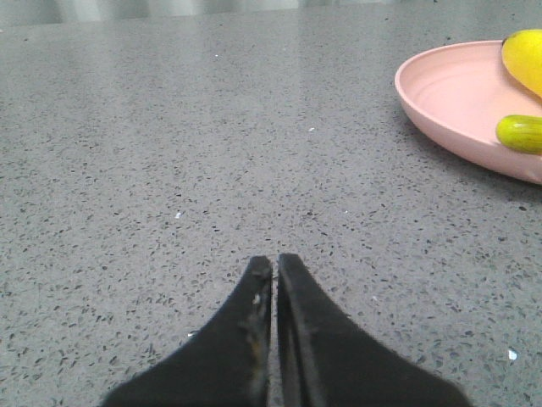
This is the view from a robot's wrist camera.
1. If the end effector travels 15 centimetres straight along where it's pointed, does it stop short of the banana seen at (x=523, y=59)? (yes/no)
yes
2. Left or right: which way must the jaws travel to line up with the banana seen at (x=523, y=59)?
right
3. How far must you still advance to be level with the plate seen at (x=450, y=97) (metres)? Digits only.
0.221
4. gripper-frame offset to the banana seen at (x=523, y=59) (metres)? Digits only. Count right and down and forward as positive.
+0.188, -0.051, +0.221
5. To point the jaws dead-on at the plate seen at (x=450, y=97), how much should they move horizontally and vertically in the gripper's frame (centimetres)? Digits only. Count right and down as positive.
+13.8, -2.4
